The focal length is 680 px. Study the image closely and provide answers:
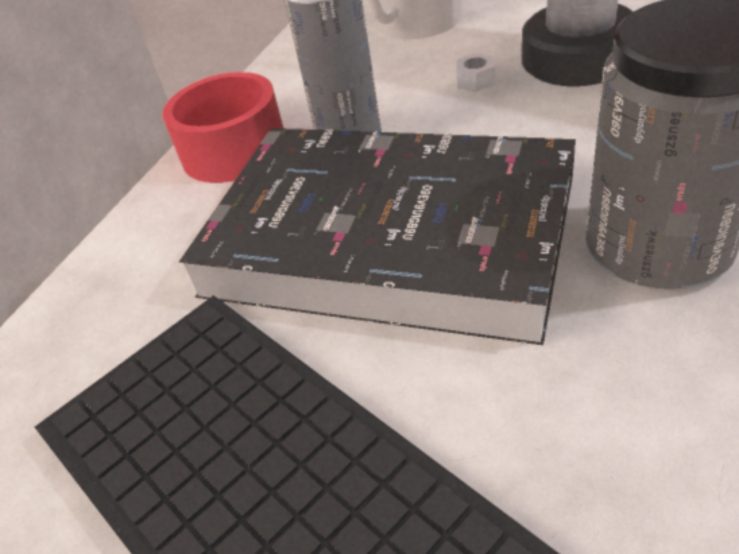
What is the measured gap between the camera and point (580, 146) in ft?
1.680

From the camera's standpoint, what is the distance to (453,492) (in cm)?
31.2

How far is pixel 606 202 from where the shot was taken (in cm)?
38.3

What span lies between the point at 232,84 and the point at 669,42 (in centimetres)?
36.4

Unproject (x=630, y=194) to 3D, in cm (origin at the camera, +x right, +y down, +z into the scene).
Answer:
(13.7, -4.3, 36.3)

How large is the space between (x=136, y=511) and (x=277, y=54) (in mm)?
511

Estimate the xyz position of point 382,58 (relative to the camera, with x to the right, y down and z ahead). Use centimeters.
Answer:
(1.2, -21.0, 66.0)

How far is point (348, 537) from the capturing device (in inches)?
11.80

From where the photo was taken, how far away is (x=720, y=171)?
13.25 inches

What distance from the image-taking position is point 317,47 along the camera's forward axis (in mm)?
472

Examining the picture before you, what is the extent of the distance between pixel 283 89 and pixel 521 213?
319mm

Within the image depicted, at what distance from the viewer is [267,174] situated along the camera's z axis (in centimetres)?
48.6

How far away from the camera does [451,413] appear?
35.9cm
